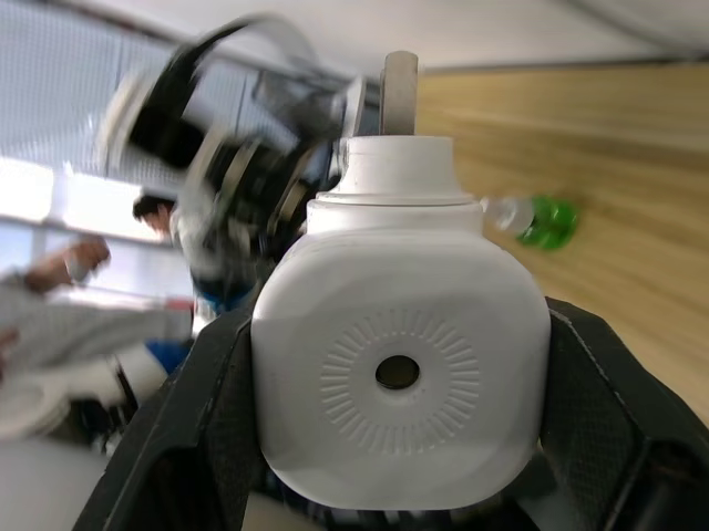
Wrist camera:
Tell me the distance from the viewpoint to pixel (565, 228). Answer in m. 0.335
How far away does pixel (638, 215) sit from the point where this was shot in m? 0.290
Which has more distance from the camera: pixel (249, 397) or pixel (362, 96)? pixel (362, 96)
